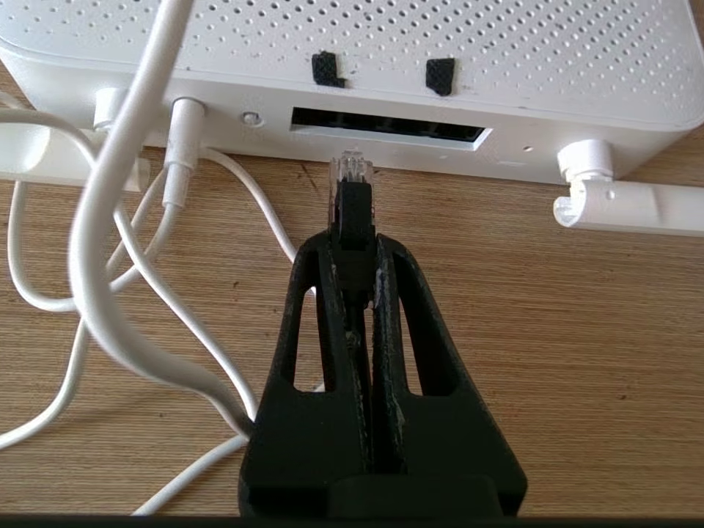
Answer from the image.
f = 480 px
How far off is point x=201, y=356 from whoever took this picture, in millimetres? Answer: ~128 millimetres
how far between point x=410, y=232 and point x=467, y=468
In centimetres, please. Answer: ~9.3 centimetres
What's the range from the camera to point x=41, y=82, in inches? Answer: ~4.7 inches
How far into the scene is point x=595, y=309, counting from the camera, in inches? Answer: ~6.2 inches
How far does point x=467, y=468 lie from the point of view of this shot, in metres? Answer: ~0.070 metres
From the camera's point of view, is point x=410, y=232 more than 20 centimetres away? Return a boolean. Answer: false
